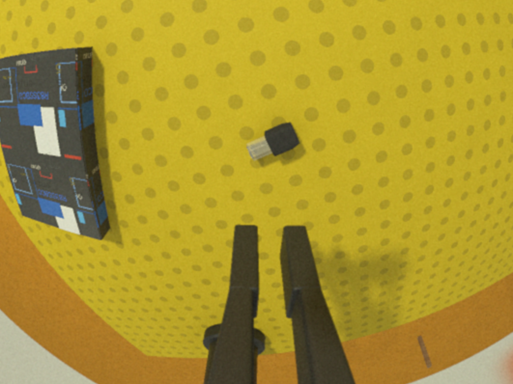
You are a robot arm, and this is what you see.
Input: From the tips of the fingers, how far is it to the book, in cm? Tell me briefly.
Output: approx 19.3 cm
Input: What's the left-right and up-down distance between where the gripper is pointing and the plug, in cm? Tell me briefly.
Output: It needs 0.7 cm right and 1.8 cm up.
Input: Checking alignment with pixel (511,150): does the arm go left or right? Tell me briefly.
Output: Easy: right.
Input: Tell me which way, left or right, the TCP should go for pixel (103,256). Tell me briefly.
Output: Easy: left.
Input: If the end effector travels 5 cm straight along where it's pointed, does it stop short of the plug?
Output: Yes
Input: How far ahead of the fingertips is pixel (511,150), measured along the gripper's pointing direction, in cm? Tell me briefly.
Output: Something like 8.2 cm.
